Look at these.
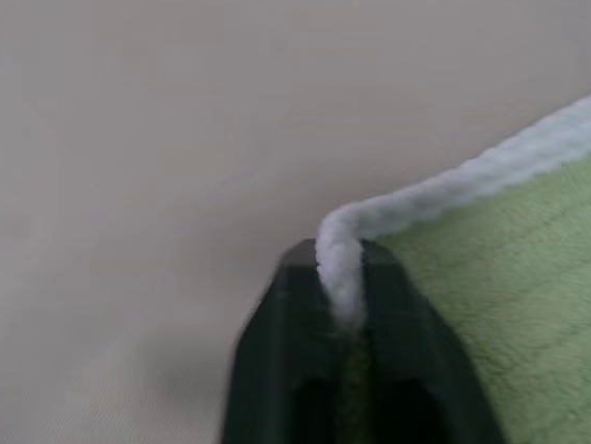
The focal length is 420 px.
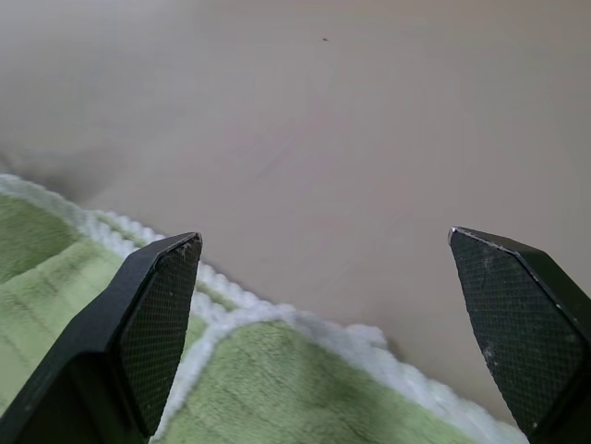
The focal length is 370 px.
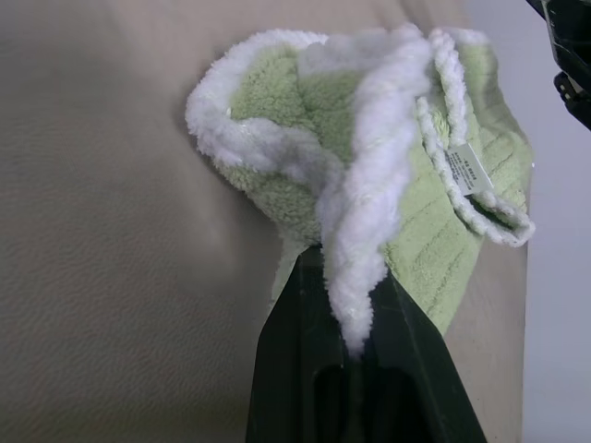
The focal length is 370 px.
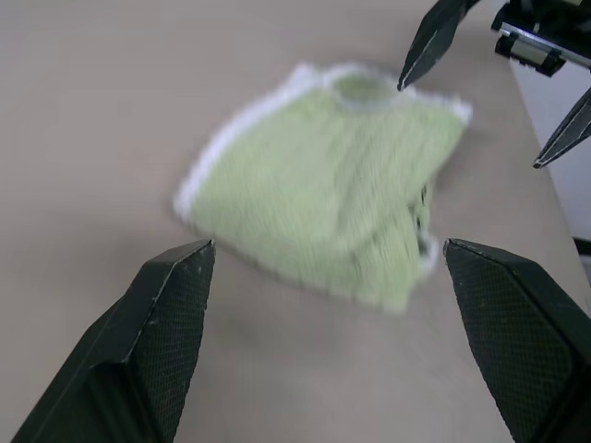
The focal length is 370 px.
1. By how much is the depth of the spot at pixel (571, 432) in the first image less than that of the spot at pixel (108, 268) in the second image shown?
0.095 m.
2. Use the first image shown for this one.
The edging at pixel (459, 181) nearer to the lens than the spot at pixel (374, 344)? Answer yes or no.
No.
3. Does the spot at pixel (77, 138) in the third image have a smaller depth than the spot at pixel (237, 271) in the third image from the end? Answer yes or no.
Yes.
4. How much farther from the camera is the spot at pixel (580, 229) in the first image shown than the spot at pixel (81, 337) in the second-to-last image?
0.029 m.
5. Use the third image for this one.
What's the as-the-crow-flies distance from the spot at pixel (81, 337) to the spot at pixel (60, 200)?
0.026 m.
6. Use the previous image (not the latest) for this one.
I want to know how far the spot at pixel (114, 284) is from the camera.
0.071 m.
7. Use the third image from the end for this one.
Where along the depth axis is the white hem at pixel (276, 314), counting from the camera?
0.147 m.
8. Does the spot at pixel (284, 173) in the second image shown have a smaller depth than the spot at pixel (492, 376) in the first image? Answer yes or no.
No.
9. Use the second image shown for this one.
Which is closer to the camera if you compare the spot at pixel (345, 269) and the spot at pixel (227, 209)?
The spot at pixel (345, 269).
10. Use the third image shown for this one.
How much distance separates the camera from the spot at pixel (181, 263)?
0.082 m.
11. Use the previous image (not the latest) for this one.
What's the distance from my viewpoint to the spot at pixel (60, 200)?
0.067 m.
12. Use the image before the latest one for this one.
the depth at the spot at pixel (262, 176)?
0.088 m.
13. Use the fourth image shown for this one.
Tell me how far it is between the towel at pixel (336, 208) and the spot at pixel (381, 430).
0.108 m.
